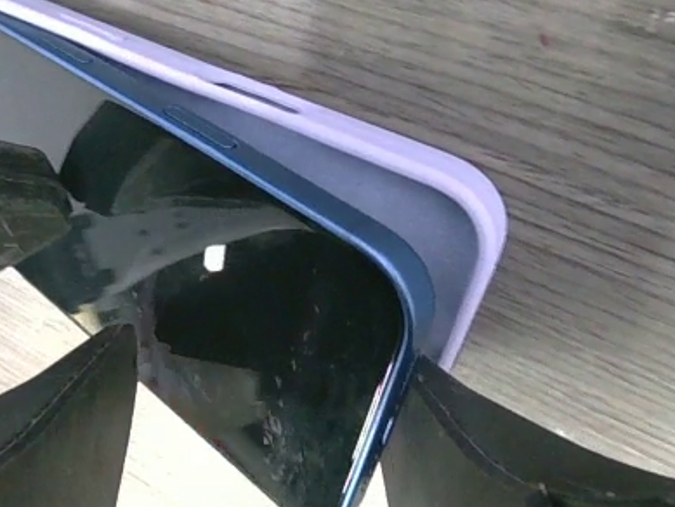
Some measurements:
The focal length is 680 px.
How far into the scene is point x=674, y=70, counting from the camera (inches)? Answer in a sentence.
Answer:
Looking through the camera, point x=674, y=70 is about 4.2 in away.
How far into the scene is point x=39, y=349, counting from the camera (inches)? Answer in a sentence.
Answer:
Looking through the camera, point x=39, y=349 is about 8.7 in away.
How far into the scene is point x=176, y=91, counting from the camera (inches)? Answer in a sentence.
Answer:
Looking through the camera, point x=176, y=91 is about 5.2 in away.
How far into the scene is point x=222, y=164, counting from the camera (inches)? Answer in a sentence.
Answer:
Looking through the camera, point x=222, y=164 is about 4.7 in away.
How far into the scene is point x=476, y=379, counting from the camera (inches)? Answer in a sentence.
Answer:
Looking through the camera, point x=476, y=379 is about 5.8 in away.
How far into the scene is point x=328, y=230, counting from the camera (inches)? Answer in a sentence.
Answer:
Looking through the camera, point x=328, y=230 is about 4.5 in away.
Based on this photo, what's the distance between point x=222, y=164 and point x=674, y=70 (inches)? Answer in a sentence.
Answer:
From point x=222, y=164 to point x=674, y=70 it is 2.9 in.
